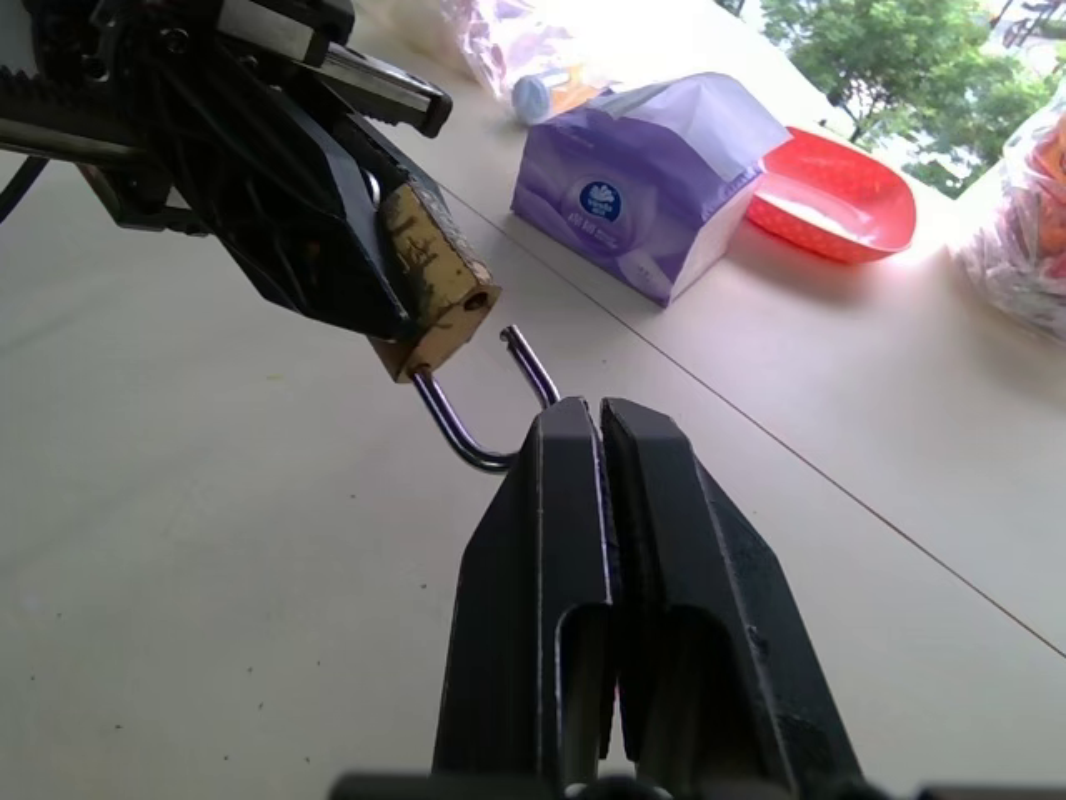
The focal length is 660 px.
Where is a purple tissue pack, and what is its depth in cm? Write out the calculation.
Pixel: (638, 179)
Opposite edges: (587, 255), (698, 75)
Apparent size = √((698 − 587)² + (255 − 75)²) = 211 px
Actual size ≈ 12.6 cm
Distance = focal length × actual size ÷ apparent size = 660 × 12.6 ÷ 211 = 39.4 cm
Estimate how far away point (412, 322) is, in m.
0.115
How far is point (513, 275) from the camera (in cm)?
40.0
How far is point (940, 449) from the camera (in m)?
0.357
